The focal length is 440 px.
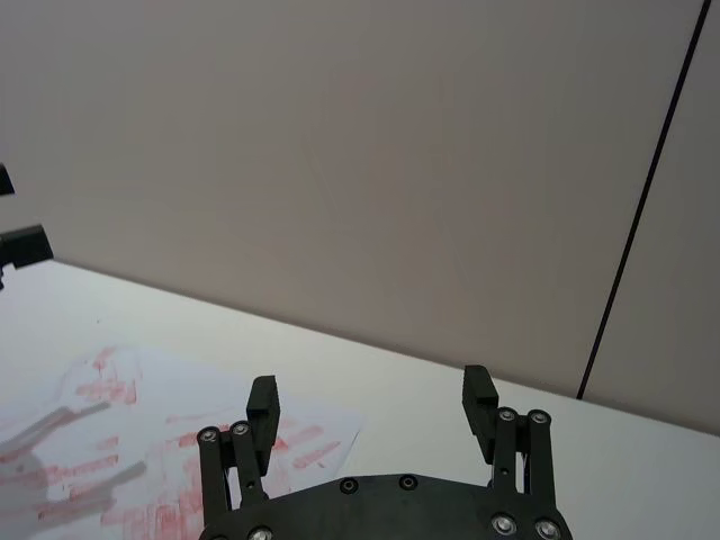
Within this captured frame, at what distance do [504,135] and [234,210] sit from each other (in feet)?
0.925

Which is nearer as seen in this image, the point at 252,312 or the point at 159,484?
the point at 159,484

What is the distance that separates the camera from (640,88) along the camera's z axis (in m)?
0.302

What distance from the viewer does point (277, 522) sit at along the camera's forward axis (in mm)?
102

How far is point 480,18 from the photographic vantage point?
1.048ft

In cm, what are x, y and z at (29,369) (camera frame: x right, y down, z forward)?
(-31.4, 9.5, 42.0)

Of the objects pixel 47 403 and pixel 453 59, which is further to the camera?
pixel 47 403

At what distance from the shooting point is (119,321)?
1.630ft

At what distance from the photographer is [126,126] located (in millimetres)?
480

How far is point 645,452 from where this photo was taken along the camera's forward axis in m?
0.360

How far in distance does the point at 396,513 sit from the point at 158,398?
0.350 meters

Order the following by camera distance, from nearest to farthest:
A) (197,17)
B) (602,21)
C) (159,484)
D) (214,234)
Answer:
(602,21)
(159,484)
(197,17)
(214,234)

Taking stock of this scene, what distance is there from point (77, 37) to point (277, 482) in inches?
18.85

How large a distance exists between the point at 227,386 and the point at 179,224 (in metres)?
0.209

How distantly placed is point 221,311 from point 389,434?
0.261 metres

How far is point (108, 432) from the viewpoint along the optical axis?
35.6cm

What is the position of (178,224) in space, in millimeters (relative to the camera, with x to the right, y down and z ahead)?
(-209, -53, 513)

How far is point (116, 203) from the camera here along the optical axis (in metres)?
0.535

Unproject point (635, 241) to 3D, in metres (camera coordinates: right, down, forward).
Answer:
(0.216, -0.023, 0.343)

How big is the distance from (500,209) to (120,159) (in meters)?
0.420

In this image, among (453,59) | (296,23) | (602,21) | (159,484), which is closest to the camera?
(602,21)

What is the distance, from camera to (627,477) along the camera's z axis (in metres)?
0.340

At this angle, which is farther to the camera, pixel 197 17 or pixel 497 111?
pixel 197 17
